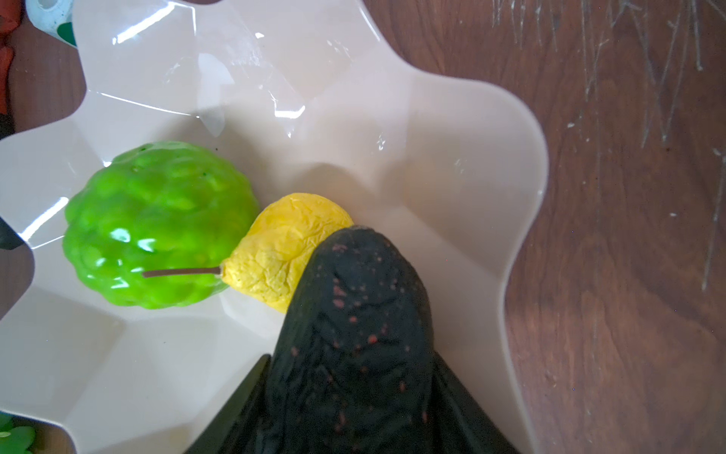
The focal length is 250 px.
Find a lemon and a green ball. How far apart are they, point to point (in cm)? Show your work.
Lemon: pixel (283, 252), depth ≈ 10.1 cm
Green ball: pixel (157, 224), depth ≈ 9.5 cm
Difference in the image plane ≈ 4.6 cm
Depth difference = 10.1 - 9.5 = 0.6 cm
Total distance = √(difference in the image plane² + depth difference²) = √(4.6² + 0.6²) = 4.6 cm
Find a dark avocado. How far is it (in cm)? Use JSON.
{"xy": [354, 299], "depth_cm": 7.0}
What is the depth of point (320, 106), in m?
0.123
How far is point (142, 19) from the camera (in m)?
0.119
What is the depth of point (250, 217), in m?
0.113
